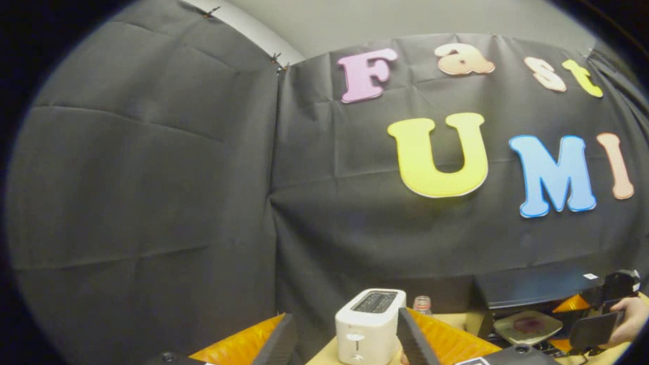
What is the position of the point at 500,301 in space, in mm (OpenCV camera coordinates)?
(342, 247, 279)

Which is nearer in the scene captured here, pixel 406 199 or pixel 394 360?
pixel 394 360

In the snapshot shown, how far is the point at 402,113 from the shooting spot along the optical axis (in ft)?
2.652

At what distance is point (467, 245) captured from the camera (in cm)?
59.6

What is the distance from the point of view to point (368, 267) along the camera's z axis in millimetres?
714

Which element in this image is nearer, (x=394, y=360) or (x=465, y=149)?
(x=394, y=360)

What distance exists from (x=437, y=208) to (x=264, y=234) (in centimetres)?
62.7

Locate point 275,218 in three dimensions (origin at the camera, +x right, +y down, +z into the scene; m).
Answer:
(-0.202, 0.163, 0.896)

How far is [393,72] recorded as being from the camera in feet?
2.902

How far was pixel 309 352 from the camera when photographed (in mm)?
739

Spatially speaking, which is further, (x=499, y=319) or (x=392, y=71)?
(x=392, y=71)

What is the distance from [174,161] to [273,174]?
1.463ft

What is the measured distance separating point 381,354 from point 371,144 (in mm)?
752

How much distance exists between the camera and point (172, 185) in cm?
56.2

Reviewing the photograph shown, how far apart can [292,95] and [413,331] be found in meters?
1.200

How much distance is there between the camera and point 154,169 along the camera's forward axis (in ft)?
1.705

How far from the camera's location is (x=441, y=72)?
77.6 cm

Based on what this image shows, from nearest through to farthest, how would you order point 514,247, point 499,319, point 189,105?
1. point 499,319
2. point 514,247
3. point 189,105

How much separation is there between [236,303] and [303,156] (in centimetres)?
68.5

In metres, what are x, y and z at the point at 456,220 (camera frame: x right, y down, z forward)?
(0.427, 0.126, 0.634)

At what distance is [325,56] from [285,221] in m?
1.025

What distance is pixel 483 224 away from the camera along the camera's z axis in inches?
23.20

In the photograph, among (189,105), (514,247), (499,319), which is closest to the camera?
(499,319)
